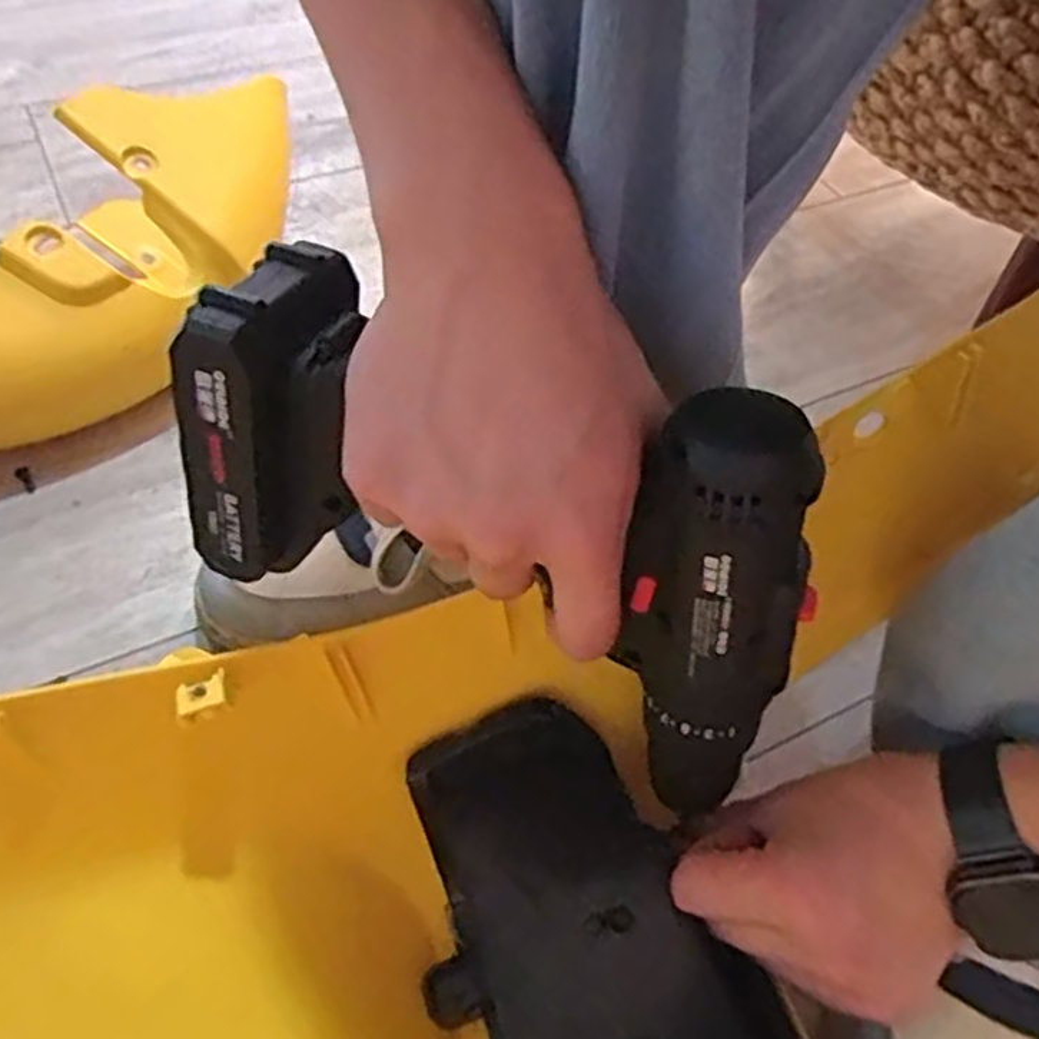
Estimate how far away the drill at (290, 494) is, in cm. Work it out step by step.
Endpoints: (177, 333), (796, 640)
Physical span ≈ 24.3 cm
Apparent span = sqrt((796 - 177)^2 + (640 - 333)^2) = 691 px
Focal length ≈ 920 px
Distance = focal length * physical span / apparent span = 920 * 24.3 / 691 = 32.4 cm
